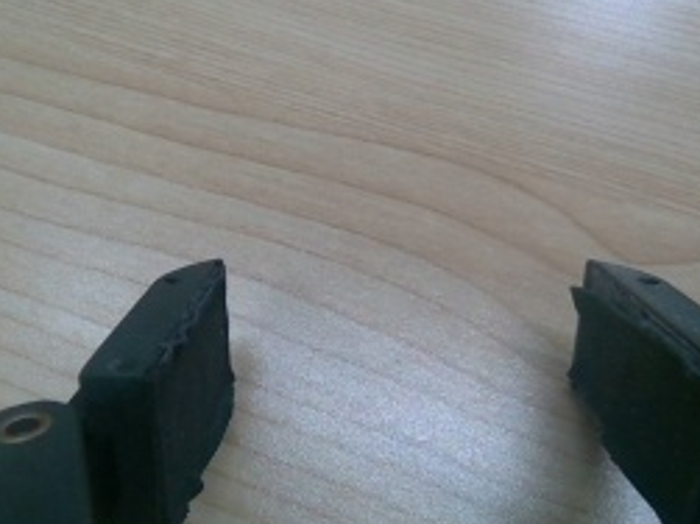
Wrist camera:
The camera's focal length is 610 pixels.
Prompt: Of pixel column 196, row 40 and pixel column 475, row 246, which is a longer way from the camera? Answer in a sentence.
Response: It's pixel column 196, row 40.

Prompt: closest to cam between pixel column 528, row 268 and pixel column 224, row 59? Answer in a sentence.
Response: The nearer one is pixel column 528, row 268.

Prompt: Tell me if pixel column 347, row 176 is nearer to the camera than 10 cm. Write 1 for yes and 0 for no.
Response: 0

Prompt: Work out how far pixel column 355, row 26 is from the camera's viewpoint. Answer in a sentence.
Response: It's about 15.8 cm away.

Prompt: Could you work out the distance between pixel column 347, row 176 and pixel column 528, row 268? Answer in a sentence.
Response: My estimate is 4.3 cm.

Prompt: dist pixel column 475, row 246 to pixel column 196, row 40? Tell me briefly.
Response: About 9.0 cm, straight-line.

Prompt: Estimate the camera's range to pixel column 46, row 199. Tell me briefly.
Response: 13.1 cm.

